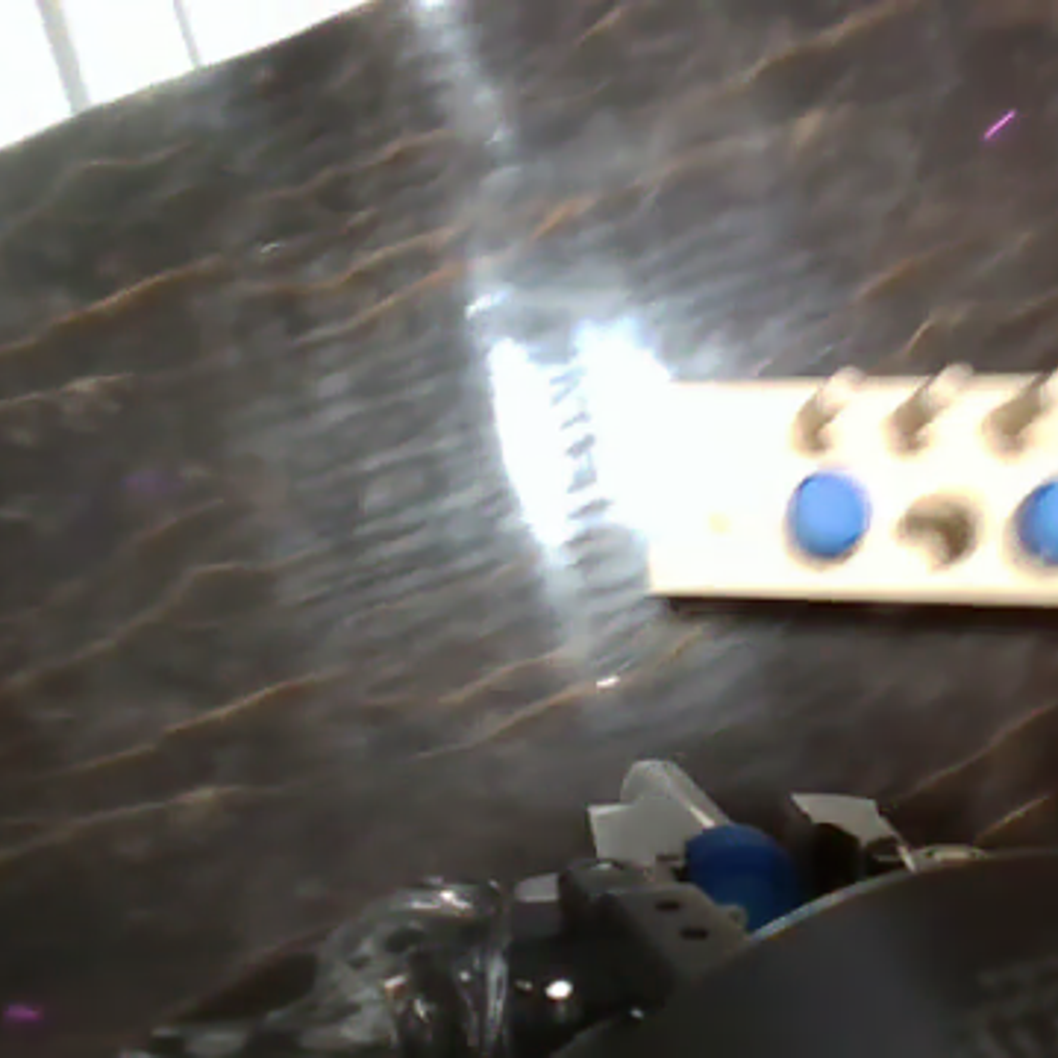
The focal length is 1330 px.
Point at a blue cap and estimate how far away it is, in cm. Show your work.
Position in the image: (827, 518)
Opposite edges: (828, 471), (828, 556)
Apparent span = 556 - 471 = 85 px
Real span ≈ 2.1 cm
Distance from the camera = focal length × real span / apparent span = 1330 × 2.1 / 85 = 32.9 cm
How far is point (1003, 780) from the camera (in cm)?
42.7
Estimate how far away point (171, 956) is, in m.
0.449
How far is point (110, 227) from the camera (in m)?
0.463
